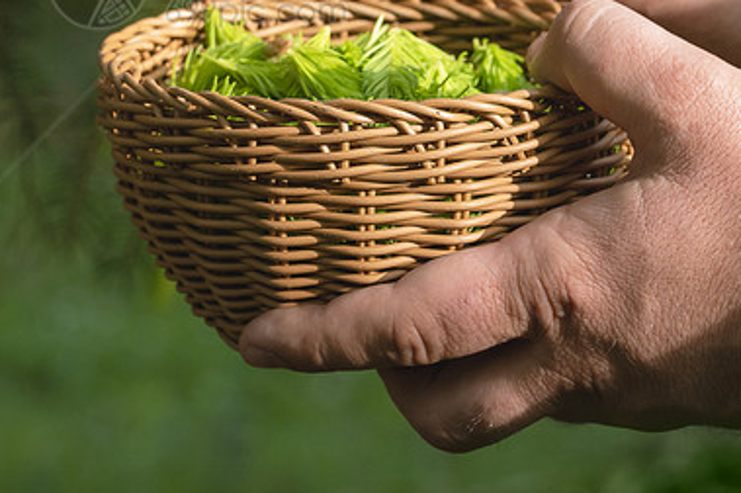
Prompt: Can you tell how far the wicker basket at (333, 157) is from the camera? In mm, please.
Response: approximately 521mm

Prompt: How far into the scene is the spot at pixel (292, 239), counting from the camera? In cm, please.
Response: approximately 53.5cm

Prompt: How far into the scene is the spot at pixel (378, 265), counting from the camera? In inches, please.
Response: approximately 21.3in

